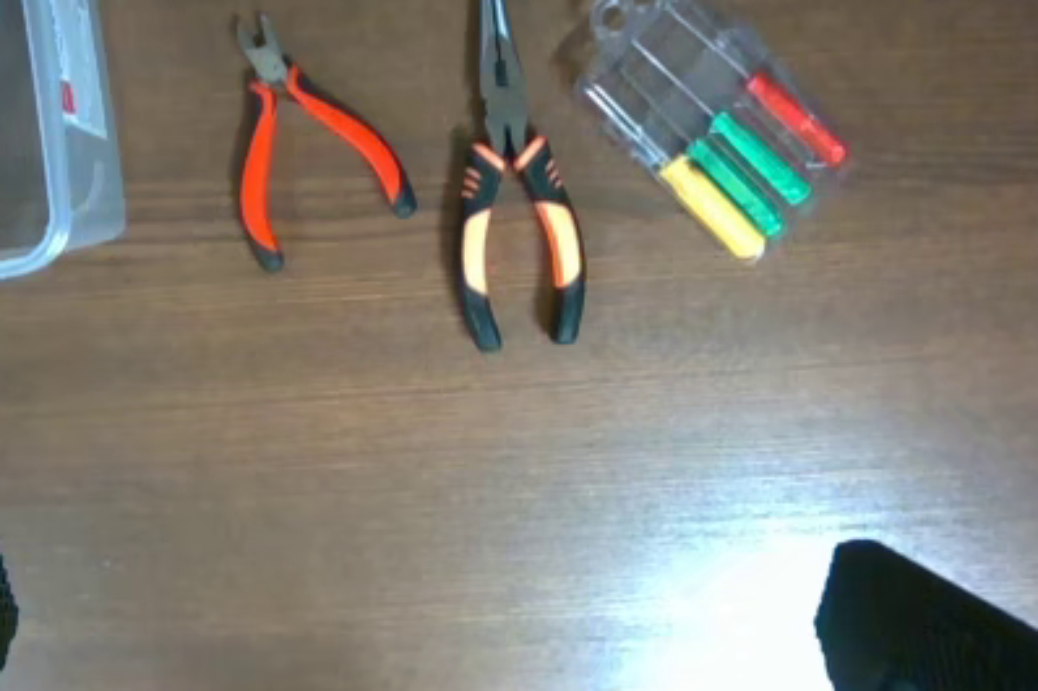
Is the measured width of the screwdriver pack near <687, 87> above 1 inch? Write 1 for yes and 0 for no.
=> 1
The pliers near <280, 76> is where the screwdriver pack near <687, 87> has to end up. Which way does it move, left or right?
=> Left
